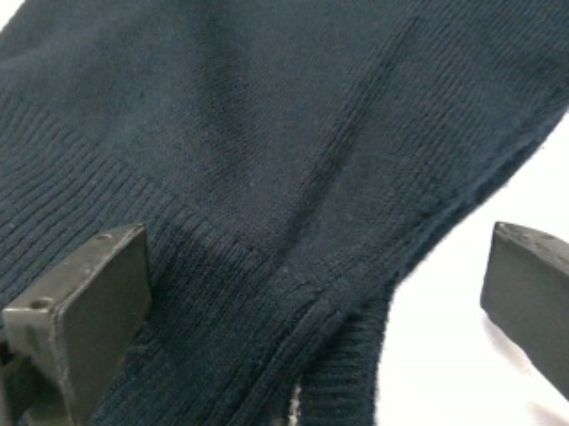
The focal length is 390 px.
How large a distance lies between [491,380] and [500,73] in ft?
0.30

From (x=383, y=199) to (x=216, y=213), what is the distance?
50 millimetres

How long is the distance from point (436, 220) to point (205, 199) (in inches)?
2.68

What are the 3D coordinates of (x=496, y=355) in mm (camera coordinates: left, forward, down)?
(-50, 92, 34)

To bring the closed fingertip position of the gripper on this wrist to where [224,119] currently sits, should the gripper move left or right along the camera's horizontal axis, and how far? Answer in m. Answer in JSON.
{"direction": "left", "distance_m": 0.028}

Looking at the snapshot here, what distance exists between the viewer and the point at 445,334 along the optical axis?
0.330 ft

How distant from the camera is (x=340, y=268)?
10.8cm

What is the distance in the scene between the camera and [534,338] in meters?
0.07

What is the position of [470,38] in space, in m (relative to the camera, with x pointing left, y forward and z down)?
(-0.062, 0.129, -0.059)

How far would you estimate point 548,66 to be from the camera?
12.2 centimetres

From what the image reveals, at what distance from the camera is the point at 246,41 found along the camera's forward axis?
5.87 inches

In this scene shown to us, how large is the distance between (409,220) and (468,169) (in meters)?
0.02

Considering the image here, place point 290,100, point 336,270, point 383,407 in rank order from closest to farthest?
point 383,407, point 336,270, point 290,100

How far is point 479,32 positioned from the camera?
12.9 cm

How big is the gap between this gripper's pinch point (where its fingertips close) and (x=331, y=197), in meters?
0.01

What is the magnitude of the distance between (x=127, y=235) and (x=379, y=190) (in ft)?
0.23

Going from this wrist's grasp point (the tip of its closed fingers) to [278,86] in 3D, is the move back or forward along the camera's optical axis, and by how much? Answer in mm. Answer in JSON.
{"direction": "forward", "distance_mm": 26}

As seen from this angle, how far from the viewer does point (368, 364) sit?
0.288 ft

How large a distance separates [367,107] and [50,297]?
10.3 cm

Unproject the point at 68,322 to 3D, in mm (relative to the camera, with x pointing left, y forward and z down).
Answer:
(32, 56, 16)

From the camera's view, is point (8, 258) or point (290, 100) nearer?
point (8, 258)

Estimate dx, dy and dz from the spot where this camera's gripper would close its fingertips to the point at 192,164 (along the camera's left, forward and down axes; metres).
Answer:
(0.037, 0.012, -0.022)

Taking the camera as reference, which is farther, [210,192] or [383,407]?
[210,192]

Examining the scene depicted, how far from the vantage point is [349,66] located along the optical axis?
13.3 cm

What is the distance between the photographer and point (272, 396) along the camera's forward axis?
0.291 feet

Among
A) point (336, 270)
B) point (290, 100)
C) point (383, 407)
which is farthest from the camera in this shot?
point (290, 100)

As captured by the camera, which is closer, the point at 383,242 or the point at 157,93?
the point at 383,242
